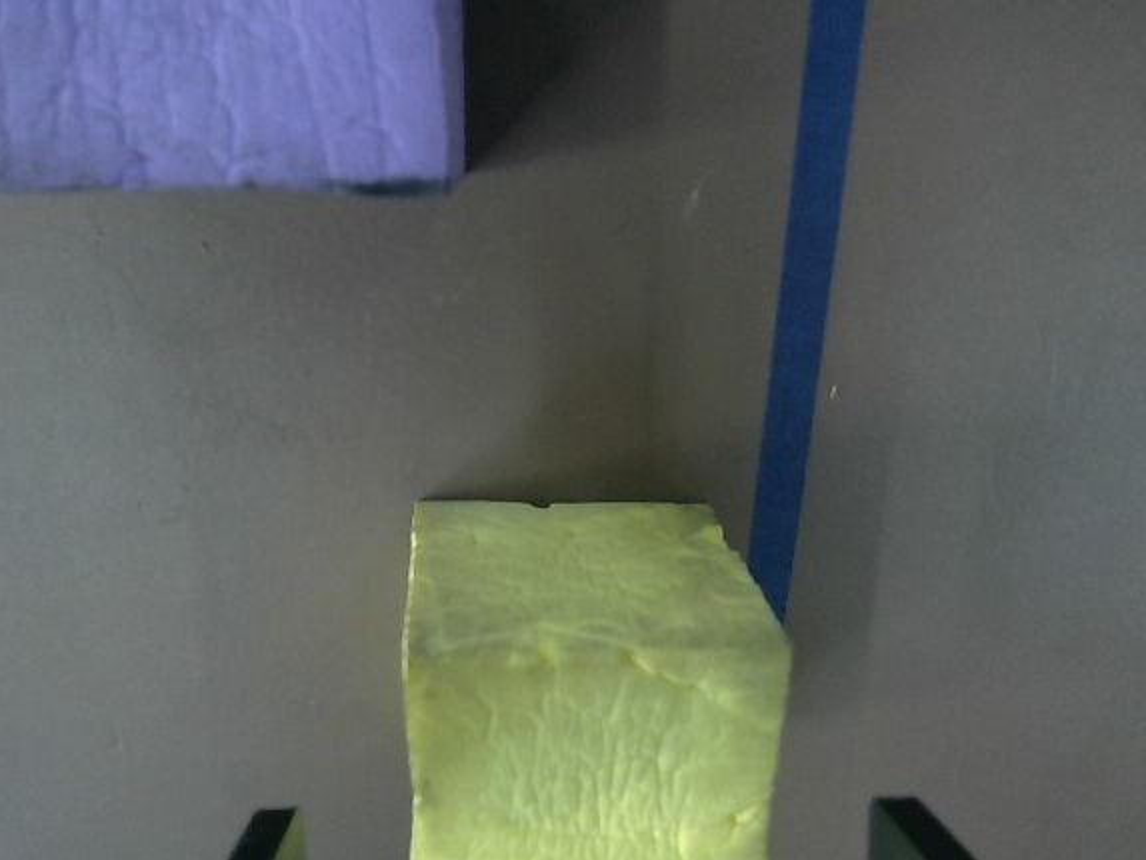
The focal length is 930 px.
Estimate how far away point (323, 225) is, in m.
0.176
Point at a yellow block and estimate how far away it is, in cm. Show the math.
Location: (587, 751)
Edges: (407, 727), (781, 727)
Span in pixels = 781 - 407 = 374 px
True span ≈ 5.8 cm
Distance = focal length · true span / span in pixels = 930 · 5.8 / 374 = 14.4 cm
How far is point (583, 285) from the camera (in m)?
0.182
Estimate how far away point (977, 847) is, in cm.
23.4
